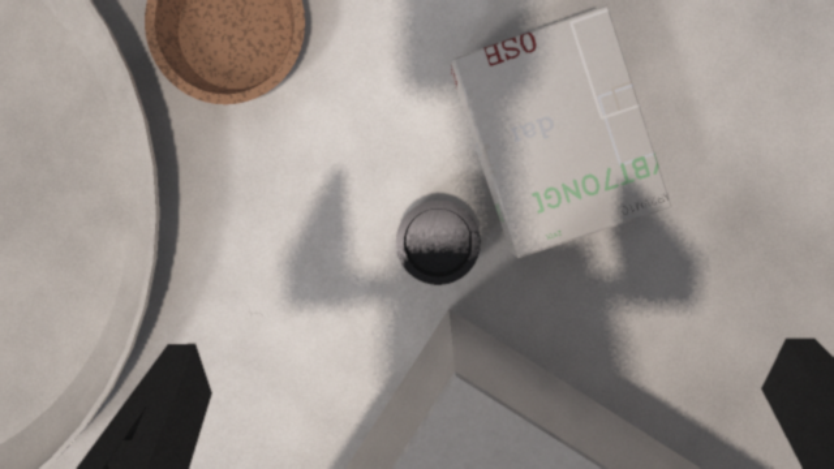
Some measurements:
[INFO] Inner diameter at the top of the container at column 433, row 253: 2.6 cm
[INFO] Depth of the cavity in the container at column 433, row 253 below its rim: 1.1 cm
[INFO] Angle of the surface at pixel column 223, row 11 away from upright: 90°
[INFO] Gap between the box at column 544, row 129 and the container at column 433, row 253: 1.0 cm
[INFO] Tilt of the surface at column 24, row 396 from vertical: 90°
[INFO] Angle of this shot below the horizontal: 86°
